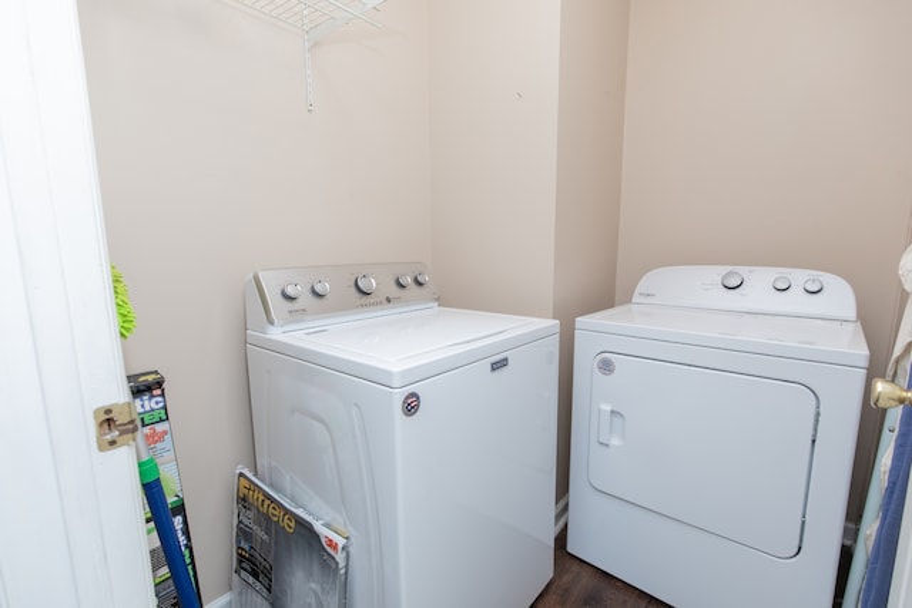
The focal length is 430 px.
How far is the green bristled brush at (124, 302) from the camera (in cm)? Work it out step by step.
Edges: (115, 266), (125, 339)
Physical span parallel to the image plane ≈ 13.0 cm
Span in pixels = sqrt((125 - 115)^2 + (339 - 266)^2) = 74 px
Distance = focal length * physical span / span in pixels = 430 * 13.0 / 74 = 75.5 cm
